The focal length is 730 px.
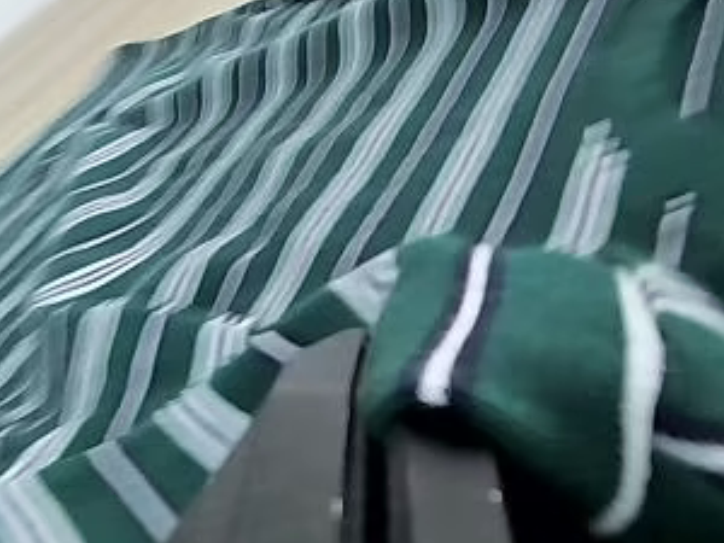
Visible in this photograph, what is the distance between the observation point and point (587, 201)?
11.8cm

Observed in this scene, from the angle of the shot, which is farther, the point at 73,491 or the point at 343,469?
the point at 73,491

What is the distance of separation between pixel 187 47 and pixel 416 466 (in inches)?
14.08

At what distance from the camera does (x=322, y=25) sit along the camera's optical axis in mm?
293

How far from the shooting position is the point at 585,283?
68mm

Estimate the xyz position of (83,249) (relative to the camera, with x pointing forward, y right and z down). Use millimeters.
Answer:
(272, -104, -8)

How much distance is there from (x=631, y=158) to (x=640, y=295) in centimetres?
6.1

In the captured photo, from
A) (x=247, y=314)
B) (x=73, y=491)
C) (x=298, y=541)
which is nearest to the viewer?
(x=298, y=541)

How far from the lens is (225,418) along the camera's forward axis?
114mm

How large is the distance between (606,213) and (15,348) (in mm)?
199

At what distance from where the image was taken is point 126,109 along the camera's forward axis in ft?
1.151

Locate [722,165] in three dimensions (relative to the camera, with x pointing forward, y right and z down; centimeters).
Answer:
(10.6, 5.3, -1.6)

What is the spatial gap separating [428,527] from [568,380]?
17mm

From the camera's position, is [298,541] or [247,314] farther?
[247,314]

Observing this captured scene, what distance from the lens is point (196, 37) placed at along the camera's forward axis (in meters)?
0.376

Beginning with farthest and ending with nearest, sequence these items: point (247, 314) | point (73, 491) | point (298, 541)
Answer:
point (247, 314)
point (73, 491)
point (298, 541)

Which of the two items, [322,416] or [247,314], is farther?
[247,314]

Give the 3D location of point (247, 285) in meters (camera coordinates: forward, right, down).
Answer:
(0.200, -0.031, 0.004)

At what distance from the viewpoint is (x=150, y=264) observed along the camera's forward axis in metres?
0.237

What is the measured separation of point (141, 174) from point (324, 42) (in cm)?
9.2

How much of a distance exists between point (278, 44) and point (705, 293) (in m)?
0.246

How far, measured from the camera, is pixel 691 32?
0.541ft

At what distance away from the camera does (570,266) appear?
0.229ft
